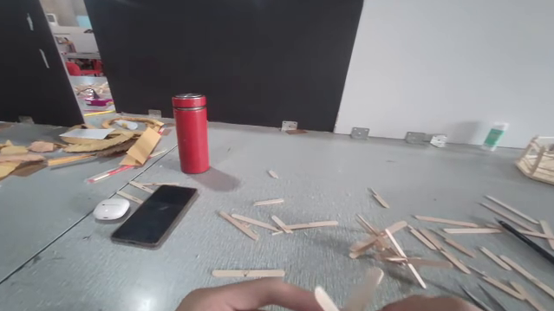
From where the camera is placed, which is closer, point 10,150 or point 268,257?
point 268,257

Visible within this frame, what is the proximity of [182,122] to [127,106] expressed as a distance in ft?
1.92

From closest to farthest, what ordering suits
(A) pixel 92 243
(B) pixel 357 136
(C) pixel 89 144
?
(A) pixel 92 243, (C) pixel 89 144, (B) pixel 357 136

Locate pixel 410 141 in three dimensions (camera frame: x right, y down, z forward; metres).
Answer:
(0.401, -0.059, 0.901)

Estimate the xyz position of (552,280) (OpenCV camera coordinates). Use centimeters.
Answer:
(35.8, 21.5, 43.5)

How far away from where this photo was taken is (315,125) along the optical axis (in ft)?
3.00

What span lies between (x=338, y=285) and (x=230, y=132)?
2.022 feet

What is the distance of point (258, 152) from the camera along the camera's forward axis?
2.463 feet

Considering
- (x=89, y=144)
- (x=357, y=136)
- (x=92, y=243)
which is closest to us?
(x=92, y=243)

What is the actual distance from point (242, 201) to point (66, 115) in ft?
2.31

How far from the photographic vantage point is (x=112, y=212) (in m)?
0.45

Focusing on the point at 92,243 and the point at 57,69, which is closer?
the point at 92,243

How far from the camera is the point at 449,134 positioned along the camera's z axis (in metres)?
0.90

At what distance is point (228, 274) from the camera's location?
1.240 feet

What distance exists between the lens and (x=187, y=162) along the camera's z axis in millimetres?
598

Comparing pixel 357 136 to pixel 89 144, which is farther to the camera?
pixel 357 136

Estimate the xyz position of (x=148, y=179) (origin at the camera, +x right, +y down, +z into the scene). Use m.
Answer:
(-0.274, 0.068, 0.577)

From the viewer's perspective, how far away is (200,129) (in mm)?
559

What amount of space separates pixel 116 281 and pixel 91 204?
20.9cm

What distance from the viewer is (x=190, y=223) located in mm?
462

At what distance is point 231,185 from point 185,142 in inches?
5.98

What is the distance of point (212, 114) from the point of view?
0.95 metres

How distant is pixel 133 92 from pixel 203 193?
647 millimetres
